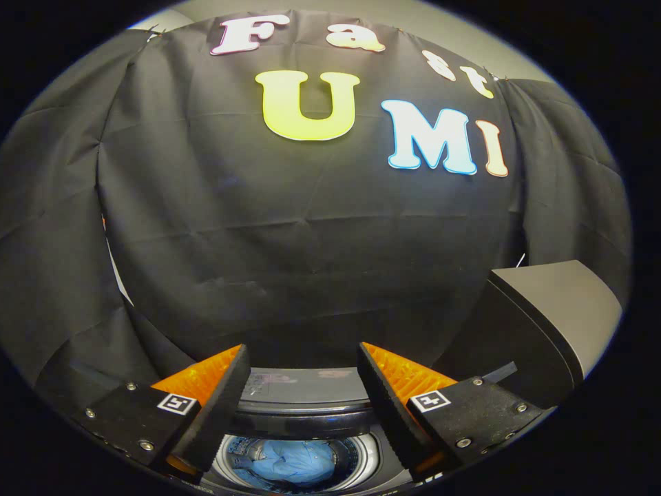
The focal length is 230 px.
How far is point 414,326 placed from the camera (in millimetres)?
877

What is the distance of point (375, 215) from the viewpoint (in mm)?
695

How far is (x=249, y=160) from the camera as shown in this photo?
0.54 meters

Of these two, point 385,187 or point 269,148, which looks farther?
point 385,187

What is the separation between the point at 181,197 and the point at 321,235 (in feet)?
1.38

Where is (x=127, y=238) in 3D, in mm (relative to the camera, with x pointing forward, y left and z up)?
(412, 524, 39)

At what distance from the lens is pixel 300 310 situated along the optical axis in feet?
2.37

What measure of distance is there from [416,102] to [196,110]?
710 millimetres

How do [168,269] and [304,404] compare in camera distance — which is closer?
[304,404]

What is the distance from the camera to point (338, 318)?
77.5 centimetres

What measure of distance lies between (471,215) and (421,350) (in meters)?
0.75

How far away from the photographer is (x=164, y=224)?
0.47 meters

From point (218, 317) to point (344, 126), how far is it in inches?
30.79

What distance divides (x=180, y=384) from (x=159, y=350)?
2.292ft

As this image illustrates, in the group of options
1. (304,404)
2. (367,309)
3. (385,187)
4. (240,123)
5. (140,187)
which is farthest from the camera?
(367,309)

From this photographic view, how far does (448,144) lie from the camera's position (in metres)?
0.66

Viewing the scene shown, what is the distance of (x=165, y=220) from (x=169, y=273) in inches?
6.81

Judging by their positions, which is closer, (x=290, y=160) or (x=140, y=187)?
(x=140, y=187)

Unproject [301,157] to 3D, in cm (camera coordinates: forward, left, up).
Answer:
(59.3, 7.7, 29.7)

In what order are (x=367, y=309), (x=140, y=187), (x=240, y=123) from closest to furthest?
(x=140, y=187) → (x=240, y=123) → (x=367, y=309)

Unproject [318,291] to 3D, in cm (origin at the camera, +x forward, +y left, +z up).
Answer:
(72.3, 3.8, -16.3)

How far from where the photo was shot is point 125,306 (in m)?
0.41

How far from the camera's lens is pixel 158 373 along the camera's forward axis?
463 millimetres
